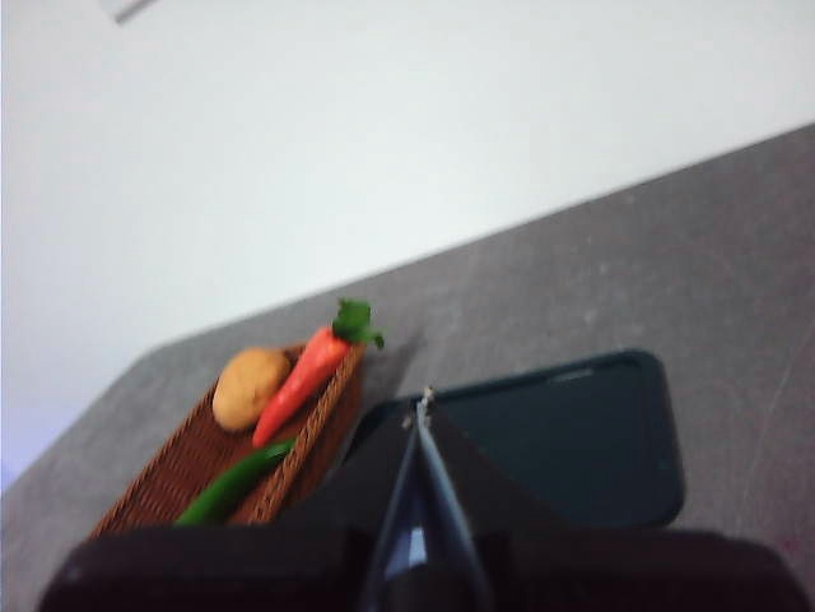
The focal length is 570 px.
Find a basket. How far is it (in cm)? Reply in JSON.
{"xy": [199, 451], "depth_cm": 56.1}
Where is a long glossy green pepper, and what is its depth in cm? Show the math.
Position in the image: (219, 500)
Edges: (224, 472), (246, 494)
Span in pixels = sqrt((246 - 224)^2 + (494 - 472)^2) = 31 px
Real span: about 2.8 cm
Depth = focal length * real span / span in pixels = 570 * 2.8 / 31 = 51.5 cm
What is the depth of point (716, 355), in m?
0.416
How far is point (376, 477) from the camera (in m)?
0.092
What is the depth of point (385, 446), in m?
0.103
